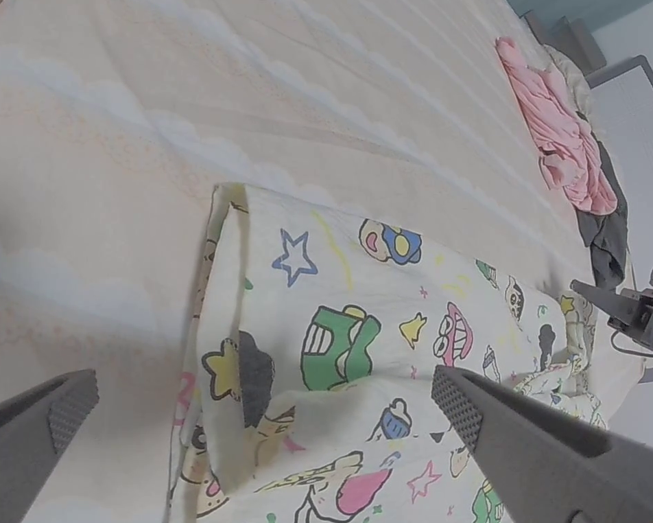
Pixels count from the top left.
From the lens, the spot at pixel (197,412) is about 4.9 in away.
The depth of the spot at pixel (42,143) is 4.0 in.
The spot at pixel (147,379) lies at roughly 4.5 in from the camera.
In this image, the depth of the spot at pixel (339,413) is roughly 4.6 in.
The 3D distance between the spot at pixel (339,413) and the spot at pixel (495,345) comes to 8.3 in.
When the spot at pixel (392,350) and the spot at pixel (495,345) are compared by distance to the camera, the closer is the spot at pixel (392,350).
